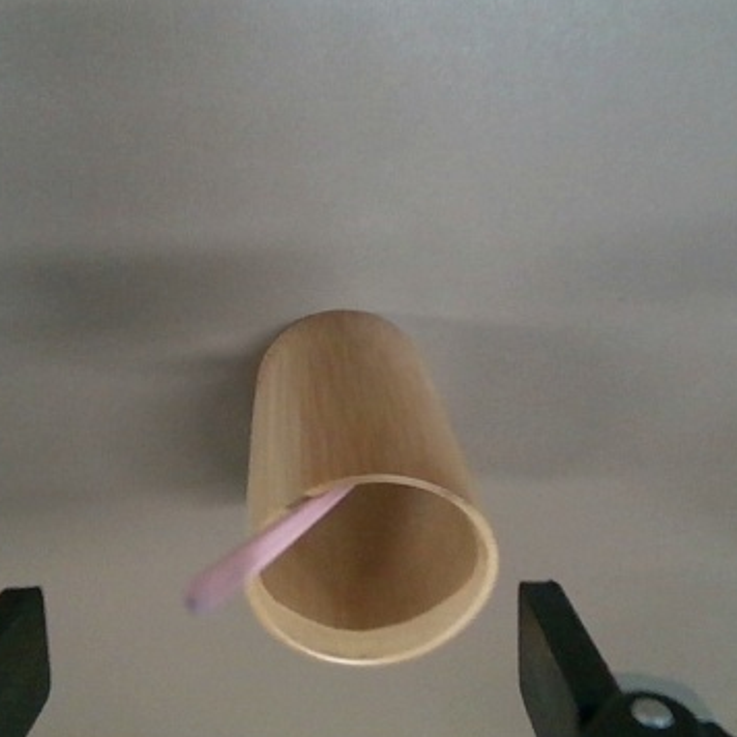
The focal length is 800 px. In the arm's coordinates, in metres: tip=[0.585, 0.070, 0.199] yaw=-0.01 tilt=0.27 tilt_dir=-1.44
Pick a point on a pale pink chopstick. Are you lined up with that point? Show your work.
Pale pink chopstick: at (224, 576)
Going straight down, the gripper lands at: (289, 268)
Offset right in the image ≈ -0.013 m
Offset up in the image ≈ -0.002 m
Image right, in the arm's axes = (cos(yaw), sin(yaw)) = (cos(-0.01), sin(-0.01)) = (1.000, -0.010)
Image up, in the arm's axes = (-sin(yaw), cos(yaw)) = (0.010, 1.000)
Move = offset right · image right + offset up · image up = -0.013 · (1.000, -0.010) + (-0.002) · (0.010, 1.000) = (-0.013, -0.002) m
Target = tip + move = (0.585, 0.070) + (-0.013, -0.002) = (0.572, 0.068) m
Length of the move = √((-0.013)² + (-0.002)²) = 0.013 m
Lined up (within 0.02 m)? 0.013 < 0.02, so yes
